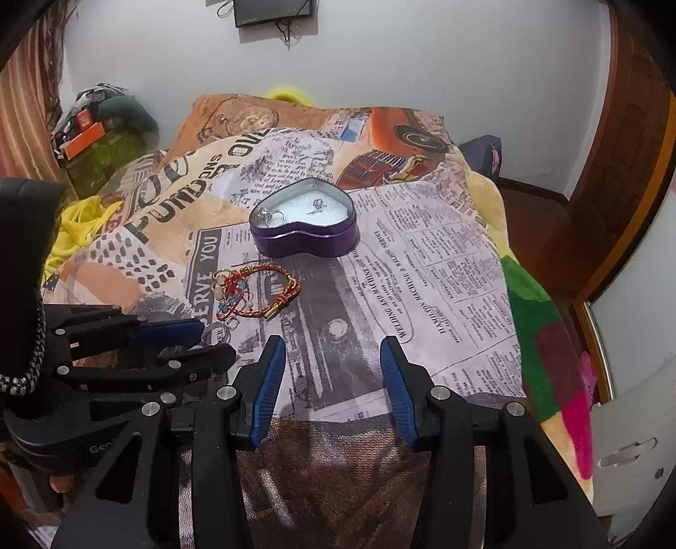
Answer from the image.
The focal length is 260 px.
distance from camera to the spot at (400, 265) (cm):
21.5
camera depth of the newspaper-print blanket at (444, 262) (cm):
21.8
the spot at (207, 403) or the spot at (428, 115) nearer camera:
spot at (207, 403)
Euclidean the spot at (428, 115)–the newspaper-print blanket at (444, 262) (cm):
63.1
farthest of the spot at (367, 326) and the spot at (118, 193):
spot at (118, 193)
straight-line distance the spot at (400, 265) to the spot at (367, 326) (cm):
7.2
farther target (the spot at (234, 196), the spot at (374, 139)):
spot at (374, 139)
